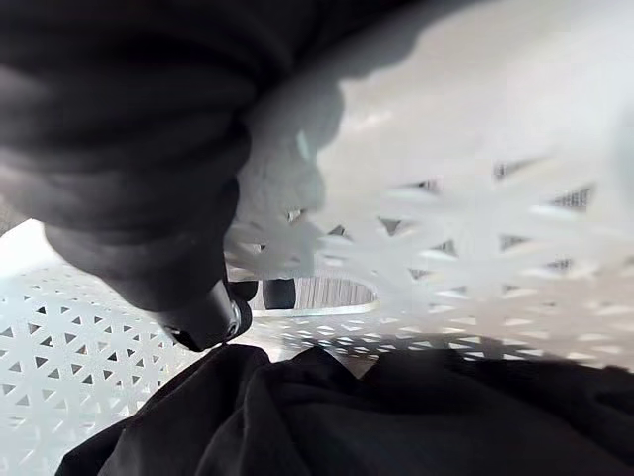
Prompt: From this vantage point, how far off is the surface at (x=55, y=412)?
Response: 167mm

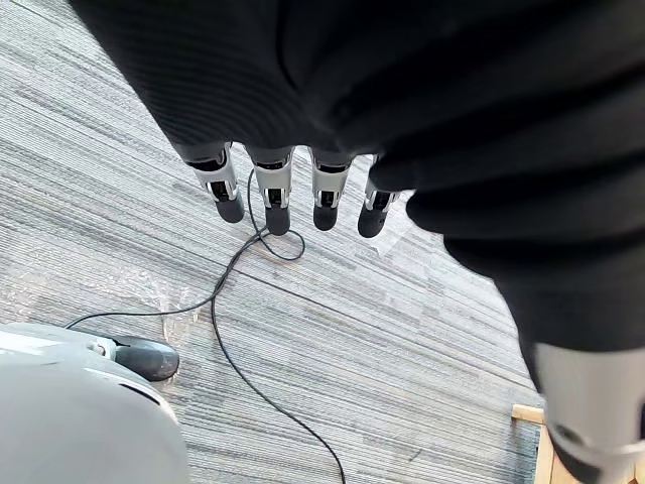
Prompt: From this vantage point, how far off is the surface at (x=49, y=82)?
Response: 531mm

